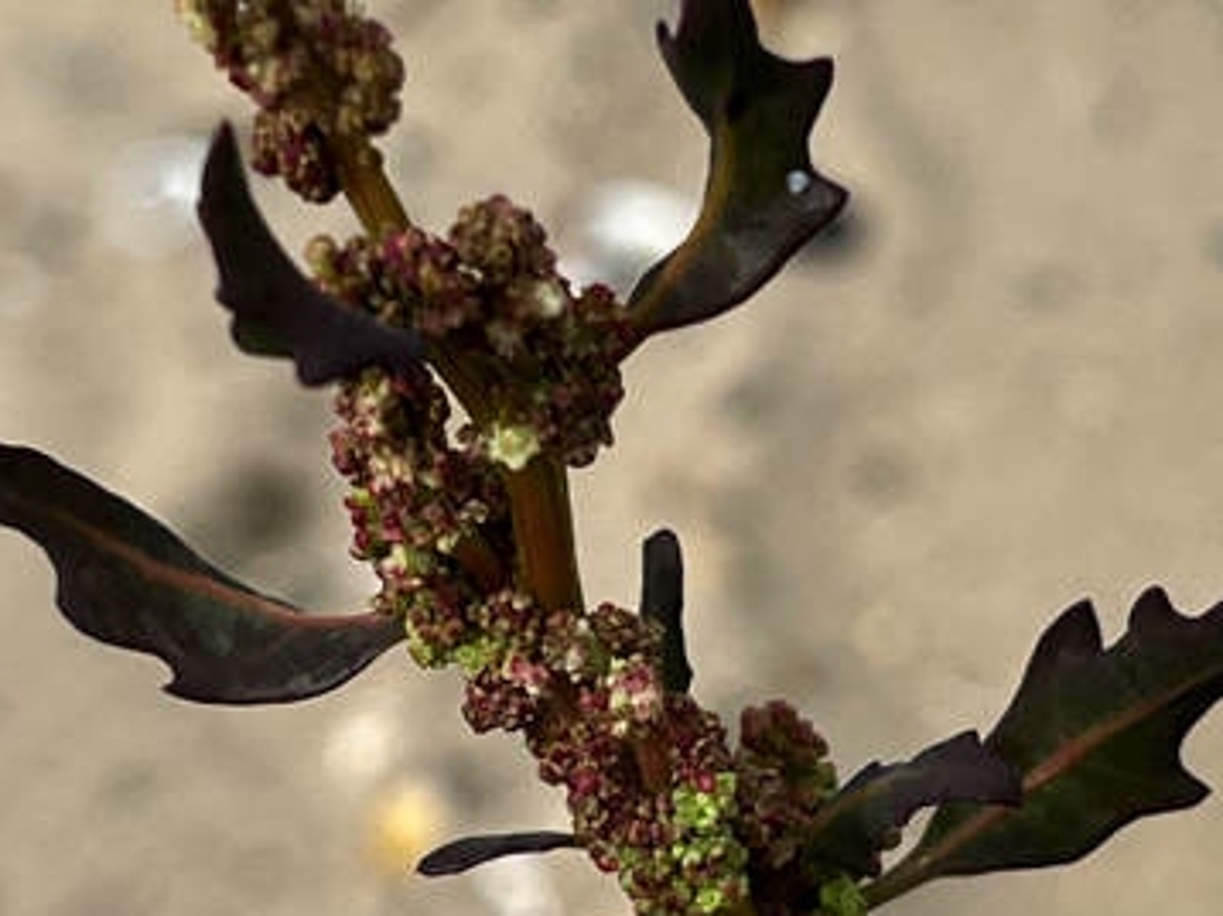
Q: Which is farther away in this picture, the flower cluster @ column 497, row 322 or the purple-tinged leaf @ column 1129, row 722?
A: purple-tinged leaf
